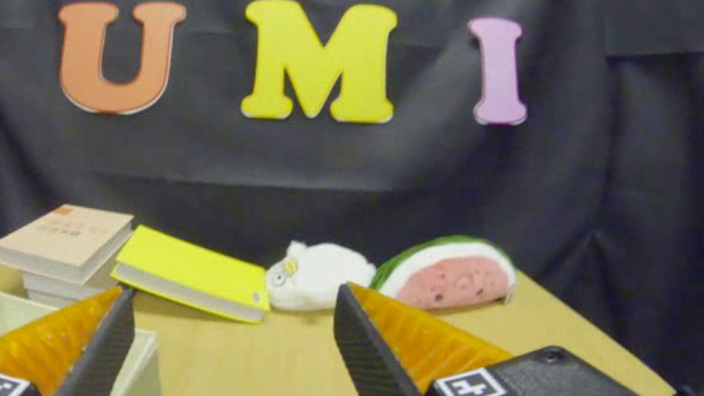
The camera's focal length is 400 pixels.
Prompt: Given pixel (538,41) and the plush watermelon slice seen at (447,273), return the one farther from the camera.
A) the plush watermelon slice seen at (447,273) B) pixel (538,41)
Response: B

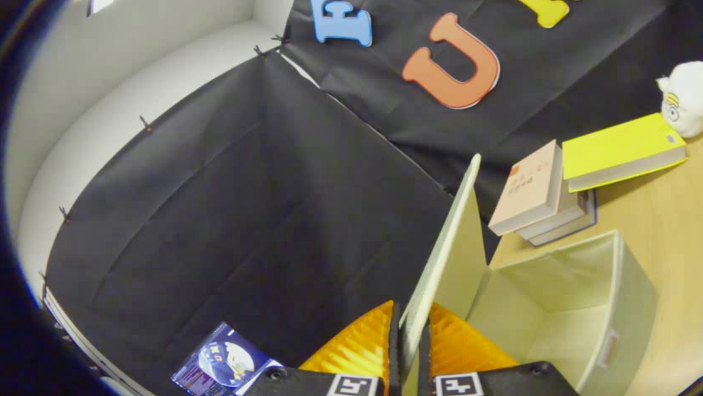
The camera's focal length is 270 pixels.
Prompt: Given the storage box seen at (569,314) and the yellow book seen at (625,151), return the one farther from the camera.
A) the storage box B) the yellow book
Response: B

